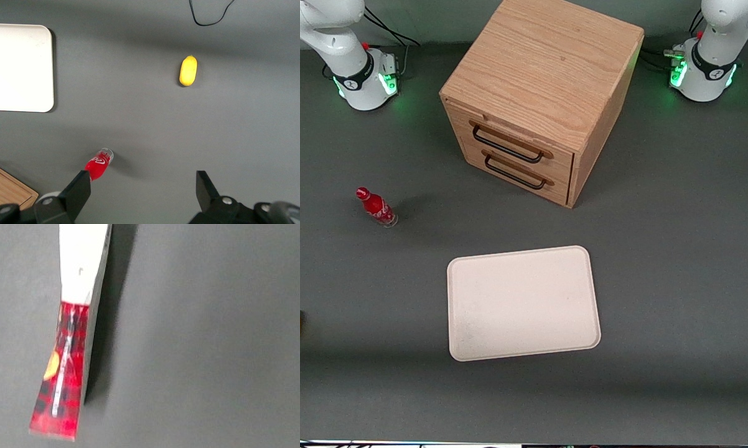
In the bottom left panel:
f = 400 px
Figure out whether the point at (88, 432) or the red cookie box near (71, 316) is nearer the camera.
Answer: The red cookie box near (71, 316)
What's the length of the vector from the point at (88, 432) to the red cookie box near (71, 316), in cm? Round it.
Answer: 18 centimeters
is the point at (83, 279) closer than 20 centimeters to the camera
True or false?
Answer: False
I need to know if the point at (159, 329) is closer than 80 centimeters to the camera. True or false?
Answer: True
